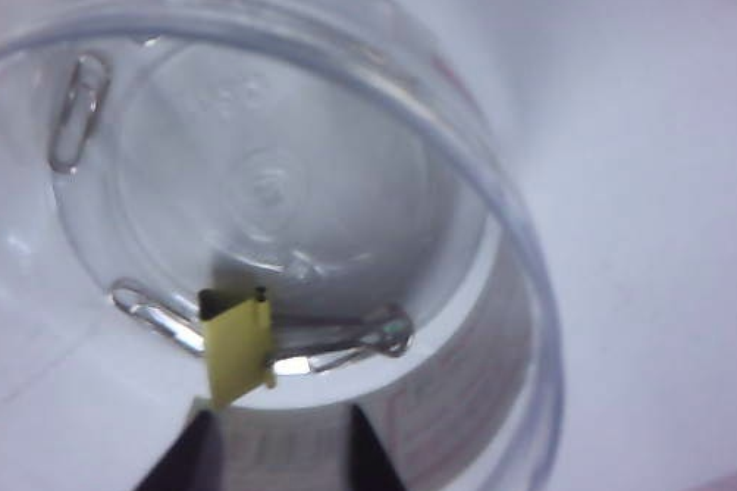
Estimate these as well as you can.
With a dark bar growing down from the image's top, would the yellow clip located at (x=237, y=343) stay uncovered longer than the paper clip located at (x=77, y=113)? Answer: Yes
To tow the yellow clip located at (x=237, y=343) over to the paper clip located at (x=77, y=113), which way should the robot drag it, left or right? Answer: Left
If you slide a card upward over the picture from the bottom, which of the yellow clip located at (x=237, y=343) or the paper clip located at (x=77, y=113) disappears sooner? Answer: The yellow clip
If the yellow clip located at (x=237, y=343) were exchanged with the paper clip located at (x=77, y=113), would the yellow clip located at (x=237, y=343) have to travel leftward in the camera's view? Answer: Yes
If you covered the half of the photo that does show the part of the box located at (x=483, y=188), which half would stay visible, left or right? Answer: Left
